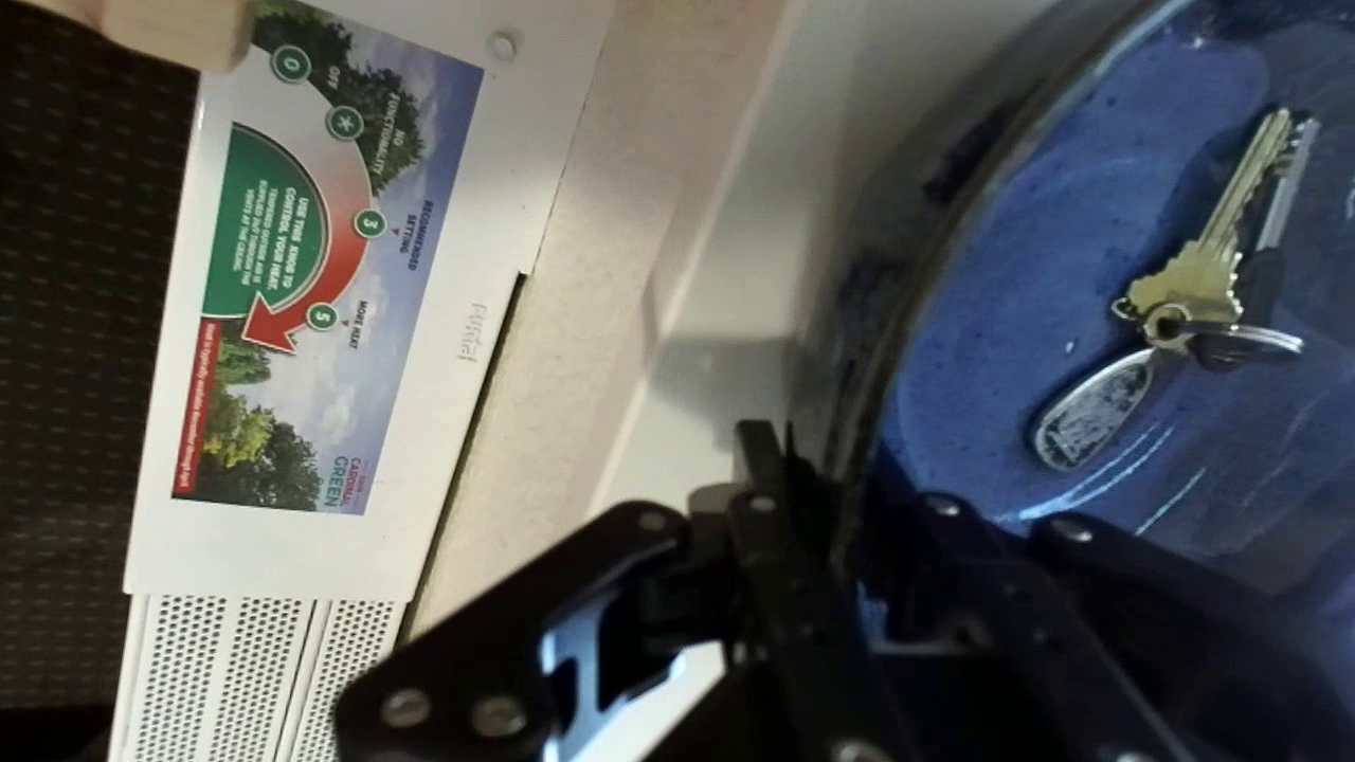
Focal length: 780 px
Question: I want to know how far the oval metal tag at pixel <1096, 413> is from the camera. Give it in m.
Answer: around 0.183 meters

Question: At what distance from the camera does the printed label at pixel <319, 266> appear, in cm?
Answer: around 30.1 centimeters

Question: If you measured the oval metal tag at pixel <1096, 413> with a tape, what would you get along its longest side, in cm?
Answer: around 3.5 centimeters

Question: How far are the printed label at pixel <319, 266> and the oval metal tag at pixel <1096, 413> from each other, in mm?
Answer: around 270 millimeters

